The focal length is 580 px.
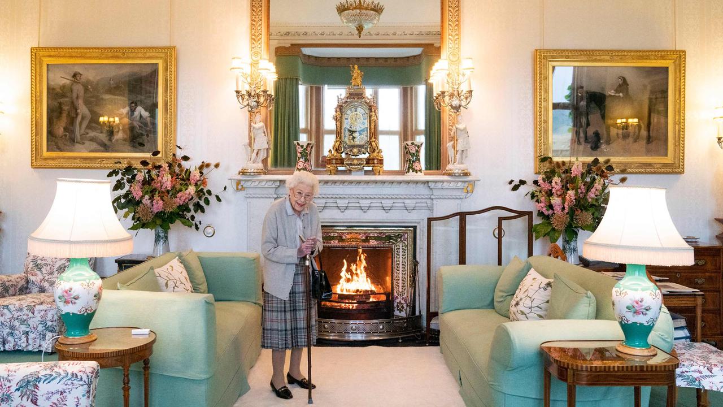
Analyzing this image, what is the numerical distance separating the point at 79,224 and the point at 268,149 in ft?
10.0

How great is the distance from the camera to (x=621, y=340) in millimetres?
2908

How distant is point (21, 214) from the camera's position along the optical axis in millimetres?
5852

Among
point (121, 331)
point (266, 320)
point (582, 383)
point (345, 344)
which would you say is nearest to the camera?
point (582, 383)

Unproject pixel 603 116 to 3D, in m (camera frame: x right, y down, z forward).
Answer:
(2.41, -0.86, 5.75)

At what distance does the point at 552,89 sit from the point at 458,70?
37.3 inches

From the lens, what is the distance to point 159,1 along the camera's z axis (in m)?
5.85

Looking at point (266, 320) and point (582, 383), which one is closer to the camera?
point (582, 383)

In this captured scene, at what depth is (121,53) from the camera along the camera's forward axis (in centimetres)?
580

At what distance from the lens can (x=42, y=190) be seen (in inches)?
230

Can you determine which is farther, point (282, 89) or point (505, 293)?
point (282, 89)

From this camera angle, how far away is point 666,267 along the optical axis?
209 inches

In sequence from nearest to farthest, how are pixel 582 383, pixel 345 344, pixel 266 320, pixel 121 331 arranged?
pixel 582 383, pixel 121 331, pixel 266 320, pixel 345 344

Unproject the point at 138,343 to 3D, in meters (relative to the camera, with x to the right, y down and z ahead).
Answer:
(-1.08, 0.68, 2.79)

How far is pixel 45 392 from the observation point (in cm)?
212

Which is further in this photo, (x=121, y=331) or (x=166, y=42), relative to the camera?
(x=166, y=42)

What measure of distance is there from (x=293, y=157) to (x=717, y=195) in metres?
4.25

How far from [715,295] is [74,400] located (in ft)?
17.8

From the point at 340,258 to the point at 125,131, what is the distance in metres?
2.52

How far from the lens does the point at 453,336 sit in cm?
426

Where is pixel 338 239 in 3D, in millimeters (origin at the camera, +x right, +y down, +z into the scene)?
(-228, 363, 5758)

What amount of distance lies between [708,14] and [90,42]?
245 inches

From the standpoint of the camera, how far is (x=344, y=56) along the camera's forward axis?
5.84 m
